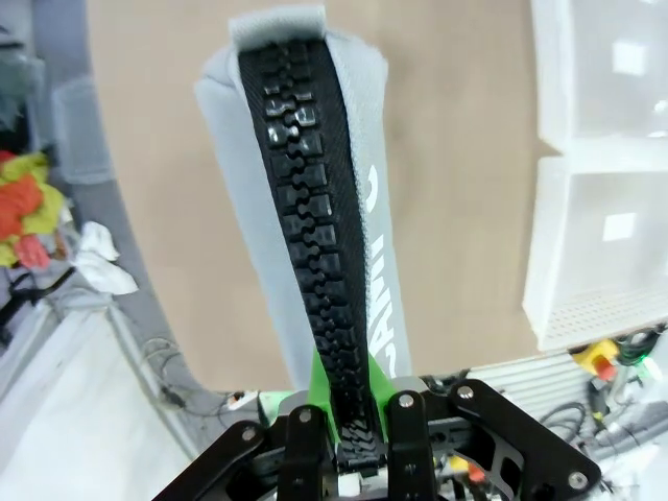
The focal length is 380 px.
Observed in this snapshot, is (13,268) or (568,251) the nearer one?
(568,251)

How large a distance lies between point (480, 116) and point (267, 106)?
0.299m

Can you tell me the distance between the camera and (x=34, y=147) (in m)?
1.054

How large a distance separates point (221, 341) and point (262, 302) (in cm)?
8.6

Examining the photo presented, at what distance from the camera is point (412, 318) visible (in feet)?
1.456

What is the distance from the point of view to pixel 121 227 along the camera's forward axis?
1334 mm

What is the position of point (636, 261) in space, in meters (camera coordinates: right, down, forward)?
(0.416, 0.007, 0.409)

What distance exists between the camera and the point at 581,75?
0.985ft

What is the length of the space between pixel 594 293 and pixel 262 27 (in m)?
0.512

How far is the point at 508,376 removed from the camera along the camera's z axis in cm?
68.7

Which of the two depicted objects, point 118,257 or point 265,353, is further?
point 118,257

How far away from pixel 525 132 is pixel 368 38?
0.180 m

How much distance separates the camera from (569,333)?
1.255 ft

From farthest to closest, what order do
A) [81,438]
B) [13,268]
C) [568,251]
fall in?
[13,268]
[81,438]
[568,251]

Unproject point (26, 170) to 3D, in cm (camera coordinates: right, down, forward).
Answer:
(-112.0, -31.1, 101.8)

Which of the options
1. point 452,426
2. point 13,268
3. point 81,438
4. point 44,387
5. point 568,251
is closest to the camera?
point 452,426

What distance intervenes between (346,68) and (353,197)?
3.8 centimetres

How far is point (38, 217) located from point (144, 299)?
59.1 centimetres

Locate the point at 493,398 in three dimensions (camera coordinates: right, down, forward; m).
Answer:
(0.046, 0.042, 0.100)

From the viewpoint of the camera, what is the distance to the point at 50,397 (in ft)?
3.256

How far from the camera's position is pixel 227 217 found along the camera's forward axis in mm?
377

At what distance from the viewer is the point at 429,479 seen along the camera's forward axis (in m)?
0.076
